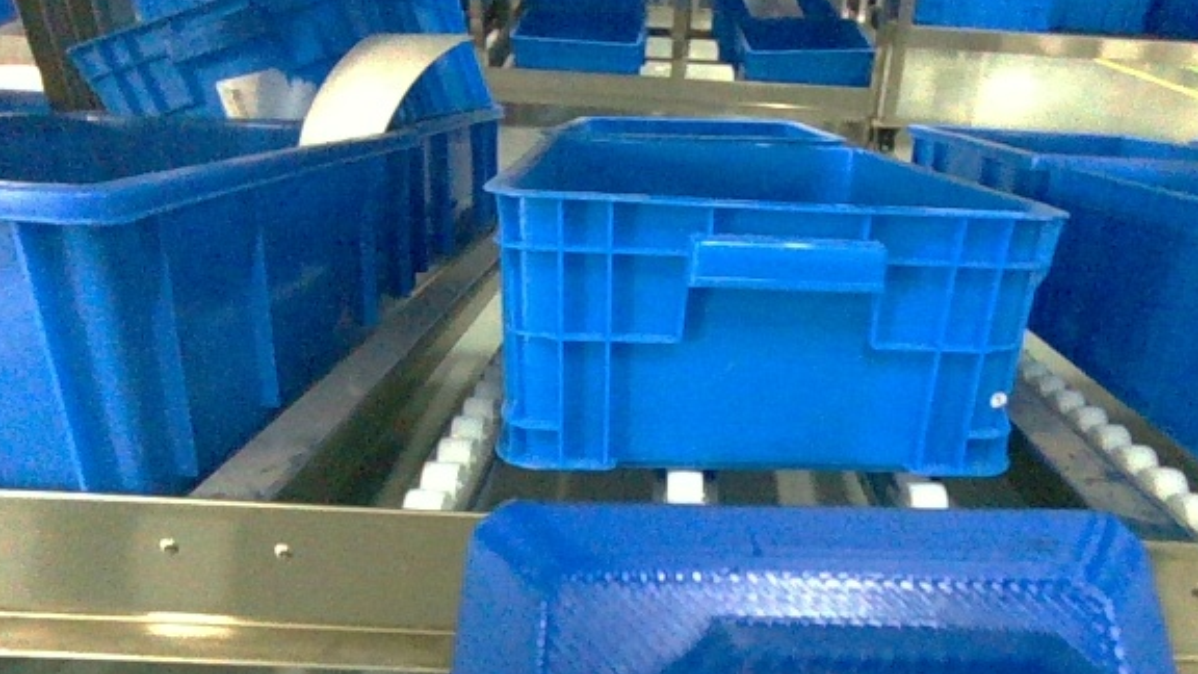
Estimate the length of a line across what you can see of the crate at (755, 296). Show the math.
Real size ≈ 29.3 cm
Edge pixels: (502, 292), (1032, 301)
Size in pixels = √((1032 − 502)² + (301 − 292)²) = 530 px
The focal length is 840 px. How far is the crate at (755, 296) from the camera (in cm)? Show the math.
Distance from the camera = focal length × real size ÷ size in pixels = 840 × 29.3 ÷ 530 = 46.4 cm
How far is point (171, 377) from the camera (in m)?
0.42
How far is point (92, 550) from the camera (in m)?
0.41
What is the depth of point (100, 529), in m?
0.41
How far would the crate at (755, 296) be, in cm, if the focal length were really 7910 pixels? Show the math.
Distance from the camera = focal length × real size ÷ size in pixels = 7910 × 29.3 ÷ 530 = 437.3 cm
